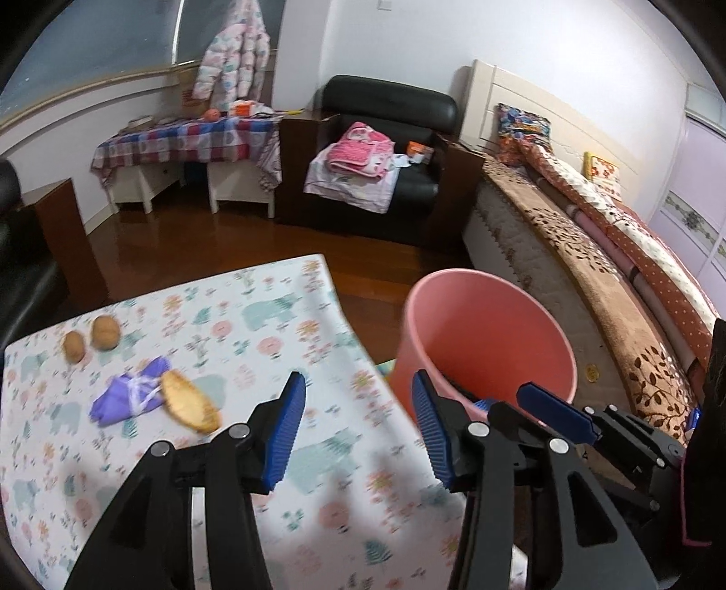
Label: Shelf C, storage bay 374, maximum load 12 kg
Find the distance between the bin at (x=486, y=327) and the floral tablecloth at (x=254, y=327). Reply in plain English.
Close to 321 mm.
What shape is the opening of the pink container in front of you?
Round
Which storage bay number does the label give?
Bay 374
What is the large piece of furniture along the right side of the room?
It is a bed with patterned bedding.
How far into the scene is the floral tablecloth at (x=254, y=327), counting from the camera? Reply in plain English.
It's about 282 mm away.
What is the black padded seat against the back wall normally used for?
Sitting on
